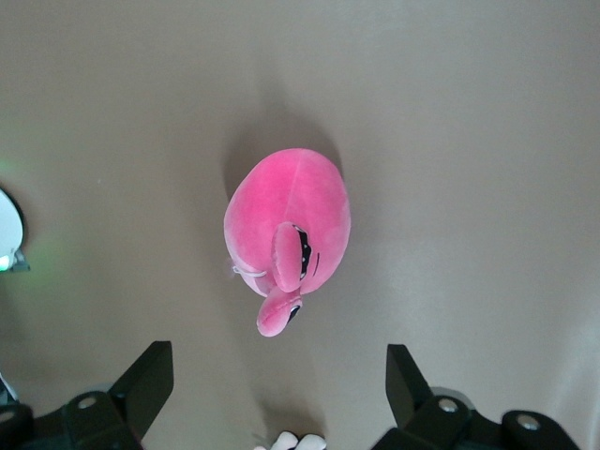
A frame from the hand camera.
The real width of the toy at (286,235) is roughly 166 mm.
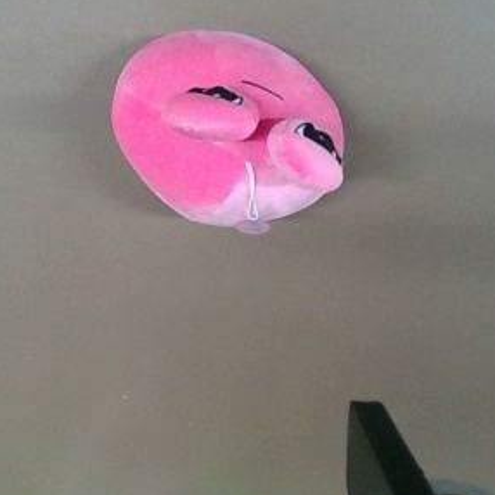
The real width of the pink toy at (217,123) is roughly 150 mm.
